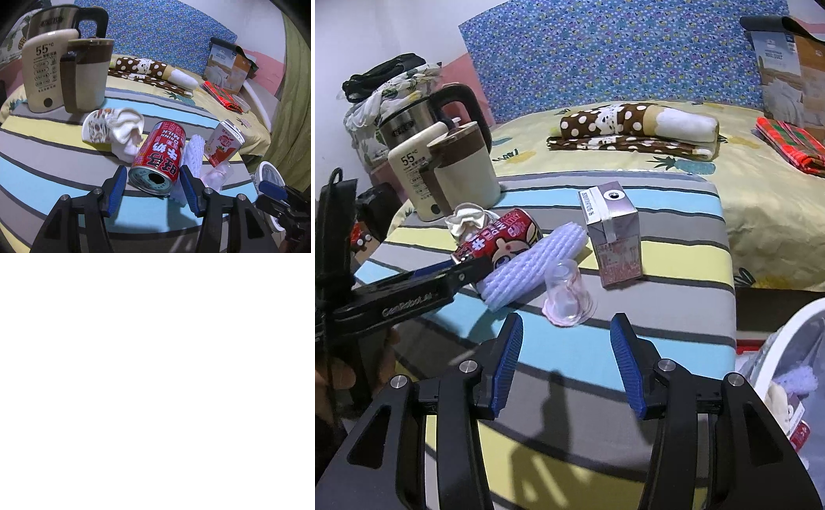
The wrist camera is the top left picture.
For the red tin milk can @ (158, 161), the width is 4.4 cm.
